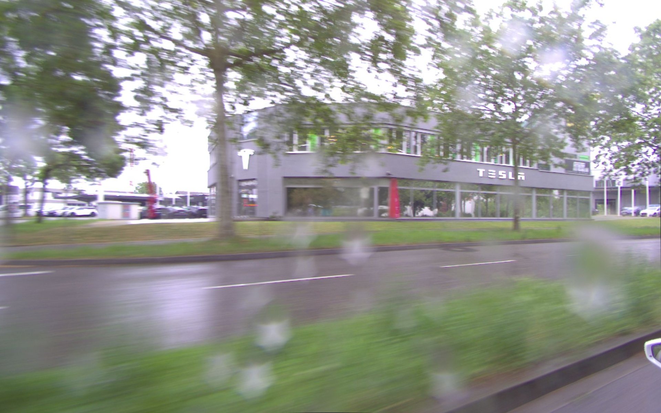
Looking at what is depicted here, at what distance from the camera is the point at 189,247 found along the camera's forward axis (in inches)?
366

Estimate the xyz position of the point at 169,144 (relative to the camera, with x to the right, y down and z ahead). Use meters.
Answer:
(-6.87, -2.62, 14.26)

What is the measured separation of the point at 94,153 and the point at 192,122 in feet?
48.7

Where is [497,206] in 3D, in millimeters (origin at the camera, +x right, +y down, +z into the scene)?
(14823, -216, 30610)

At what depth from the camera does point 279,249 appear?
33.4 feet

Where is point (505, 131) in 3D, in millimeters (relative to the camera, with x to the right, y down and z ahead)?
(8263, -3580, 16258)

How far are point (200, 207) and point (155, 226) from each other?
26.6 m

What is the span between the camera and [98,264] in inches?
311

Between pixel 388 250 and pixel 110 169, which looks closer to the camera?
pixel 388 250

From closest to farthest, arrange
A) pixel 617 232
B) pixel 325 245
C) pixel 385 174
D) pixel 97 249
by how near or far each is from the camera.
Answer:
pixel 97 249, pixel 325 245, pixel 617 232, pixel 385 174

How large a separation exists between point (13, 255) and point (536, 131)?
22642 mm

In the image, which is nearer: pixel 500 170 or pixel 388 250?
pixel 388 250

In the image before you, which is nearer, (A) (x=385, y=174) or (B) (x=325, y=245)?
(B) (x=325, y=245)

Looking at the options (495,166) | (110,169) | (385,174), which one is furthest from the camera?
(495,166)

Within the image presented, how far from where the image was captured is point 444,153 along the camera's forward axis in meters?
19.6

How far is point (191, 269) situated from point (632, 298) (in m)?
7.88

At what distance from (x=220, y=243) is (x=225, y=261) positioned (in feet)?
5.72

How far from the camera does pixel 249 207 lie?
30.9 meters

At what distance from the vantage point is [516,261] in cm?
976

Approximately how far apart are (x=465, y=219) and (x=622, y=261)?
68.2 feet

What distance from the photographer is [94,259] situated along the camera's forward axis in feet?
27.0

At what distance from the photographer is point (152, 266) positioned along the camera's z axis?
8.31 m

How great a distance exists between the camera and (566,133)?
16737 millimetres
